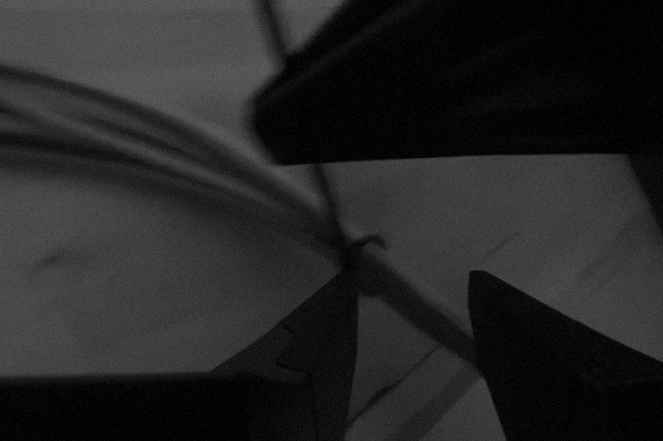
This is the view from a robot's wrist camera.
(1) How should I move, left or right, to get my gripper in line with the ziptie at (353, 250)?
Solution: Left.
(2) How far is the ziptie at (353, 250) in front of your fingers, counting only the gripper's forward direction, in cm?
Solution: ~3.8 cm.
